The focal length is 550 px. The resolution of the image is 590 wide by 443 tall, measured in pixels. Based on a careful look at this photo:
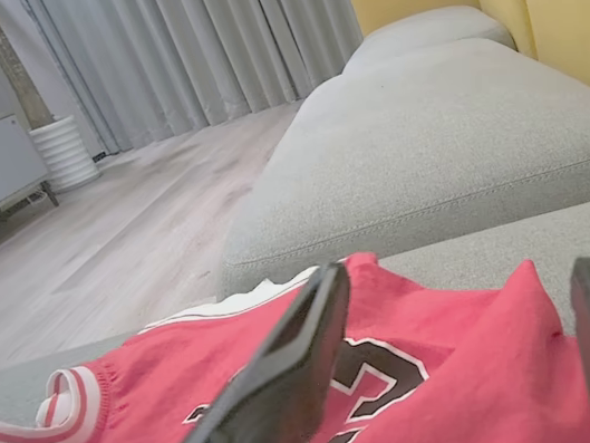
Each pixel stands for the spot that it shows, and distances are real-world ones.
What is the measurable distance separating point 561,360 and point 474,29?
5.332 ft

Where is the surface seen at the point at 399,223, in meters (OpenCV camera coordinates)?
(0.109, 0.002, 0.578)

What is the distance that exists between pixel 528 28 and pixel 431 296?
4.551 feet

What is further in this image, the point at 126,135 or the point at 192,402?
the point at 126,135

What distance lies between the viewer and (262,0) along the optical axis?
11.588 ft

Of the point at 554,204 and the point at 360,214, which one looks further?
the point at 360,214

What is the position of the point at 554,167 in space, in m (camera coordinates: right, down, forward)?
(0.270, -0.058, 0.538)

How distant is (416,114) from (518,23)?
966mm

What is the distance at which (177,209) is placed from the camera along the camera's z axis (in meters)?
2.255

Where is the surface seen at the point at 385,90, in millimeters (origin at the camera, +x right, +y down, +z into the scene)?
(163, -240, 1008)

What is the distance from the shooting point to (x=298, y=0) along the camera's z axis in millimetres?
3489

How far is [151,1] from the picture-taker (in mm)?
3681

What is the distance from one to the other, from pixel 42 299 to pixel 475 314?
5.945 feet

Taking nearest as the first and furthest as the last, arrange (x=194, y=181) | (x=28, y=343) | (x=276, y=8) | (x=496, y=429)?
(x=496, y=429)
(x=28, y=343)
(x=194, y=181)
(x=276, y=8)

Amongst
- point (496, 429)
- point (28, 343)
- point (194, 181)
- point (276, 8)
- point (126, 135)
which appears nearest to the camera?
point (496, 429)

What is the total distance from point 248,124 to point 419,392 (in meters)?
3.357

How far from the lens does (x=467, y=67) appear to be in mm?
991

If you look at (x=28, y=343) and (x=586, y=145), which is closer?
(x=586, y=145)

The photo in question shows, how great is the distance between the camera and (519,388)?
0.179 metres

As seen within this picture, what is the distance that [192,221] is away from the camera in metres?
2.050

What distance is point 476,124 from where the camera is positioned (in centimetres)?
66.5

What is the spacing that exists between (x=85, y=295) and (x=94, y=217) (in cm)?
92.8

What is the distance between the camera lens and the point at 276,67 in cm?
368.3
